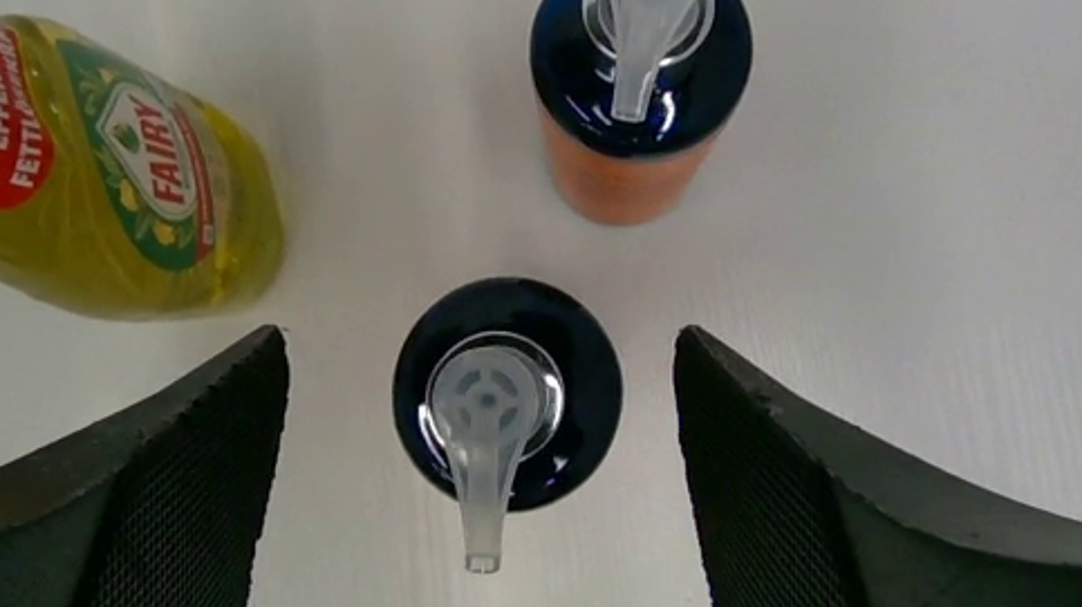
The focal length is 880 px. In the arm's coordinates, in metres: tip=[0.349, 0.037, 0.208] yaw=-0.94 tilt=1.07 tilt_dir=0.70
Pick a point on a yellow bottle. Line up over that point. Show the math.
Yellow bottle: at (88, 182)
Going straight down, the gripper lands at: (489, 347)
Error right in the image ~ -0.110 m
Error up in the image ~ 0.044 m
Image right, in the arm's axes = (cos(yaw), sin(yaw)) = (cos(-0.94), sin(-0.94)) = (0.590, -0.808)
Image up, in the arm's axes = (-sin(yaw), cos(yaw)) = (0.808, 0.590)
Move = error right * image right + error up * image up = -0.110 * (0.590, -0.808) + 0.044 * (0.808, 0.590) = (-0.029, 0.115) m
New position = tip + move = (0.349, 0.037) + (-0.029, 0.115) = (0.320, 0.152) m
Length of the move = sqrt((-0.029)**2 + 0.115**2) = 0.119 m
Already lined up (within 0.02 m)? 0.119 >= 0.02, so no
